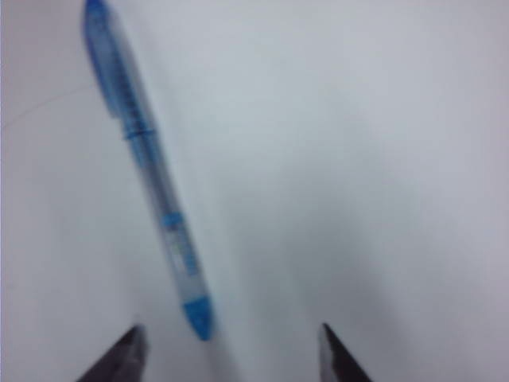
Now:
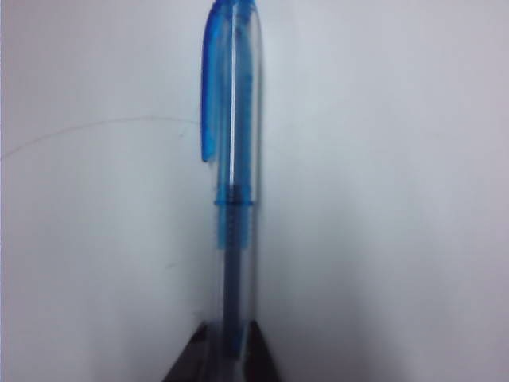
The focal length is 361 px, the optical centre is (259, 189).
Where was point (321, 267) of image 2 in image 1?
[234, 172]
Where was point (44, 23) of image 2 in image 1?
[22, 42]
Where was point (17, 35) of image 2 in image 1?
[4, 53]
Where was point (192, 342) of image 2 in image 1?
on the gripper
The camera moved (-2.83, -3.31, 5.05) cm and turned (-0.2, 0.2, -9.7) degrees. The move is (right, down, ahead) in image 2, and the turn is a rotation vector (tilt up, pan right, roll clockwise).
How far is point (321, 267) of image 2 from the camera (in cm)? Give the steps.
In image 1: (234, 172)
Lens distortion: small
Without the rotation = (234, 172) rotated by (0.2, -0.2, 9.7) degrees = (236, 167)
Shift in y = 167 − 267 = -100 px
Pixels from centre = 167 − 189 = -22 px
Depth = (focal length × move down − pixels from centre × move ahead) ÷ shift = (361 × (-3.31) − (-22) × 5.05) ÷ (-100) = (-1194.91 − (-111.1)) ÷ (-100) = -1083.81 ÷ (-100) = 10.8 cm
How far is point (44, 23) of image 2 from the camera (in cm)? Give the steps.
In image 1: (22, 42)
Lens distortion: small
Without the rotation = (22, 42) rotated by (0.2, -0.2, 9.7) degrees = (48, 2)
Shift in y = 2 − 23 = -21 px
Pixels from centre = 2 − 189 = -187 px
Depth = (focal length × move down − pixels from centre × move ahead) ÷ shift = (361 × (-3.31) − (-187) × 5.05) ÷ (-21) = (-1194.91 − (-944.35)) ÷ (-21) = -250.56 ÷ (-21) = 11.9 cm
